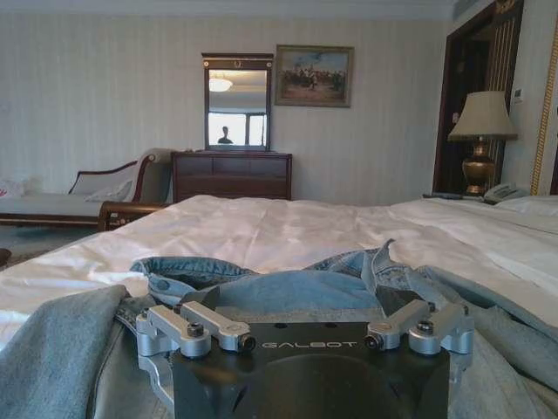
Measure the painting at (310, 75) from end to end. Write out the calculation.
Real size ≈ 77.8 cm
Edges: (276, 74), (350, 77)
Size in the image = √((350 − 276)² + (77 − 74)²) = 74 px
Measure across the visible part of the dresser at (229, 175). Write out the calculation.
Real size ≈ 113.7 cm
Edges: (173, 177), (291, 174)
Size in the image = √((291 − 173)² + (177 − 174)²) = 118 px
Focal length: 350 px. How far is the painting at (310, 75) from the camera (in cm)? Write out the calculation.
Depth = focal length × real size ÷ size in the image = 350 × 77.8 ÷ 74 = 368.0 cm
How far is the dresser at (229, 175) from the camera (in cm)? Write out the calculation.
Depth = focal length × real size ÷ size in the image = 350 × 113.7 ÷ 118 = 337.2 cm
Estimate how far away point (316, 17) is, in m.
3.523
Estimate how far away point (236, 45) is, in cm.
357.8
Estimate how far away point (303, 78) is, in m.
3.610
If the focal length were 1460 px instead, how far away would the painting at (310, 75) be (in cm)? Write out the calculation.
Depth = focal length × real size ÷ size in the image = 1460 × 77.8 ÷ 74 = 1535.0 cm
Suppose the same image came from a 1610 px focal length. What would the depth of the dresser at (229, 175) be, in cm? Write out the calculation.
Depth = focal length × real size ÷ size in the image = 1610 × 113.7 ÷ 118 = 1551.3 cm
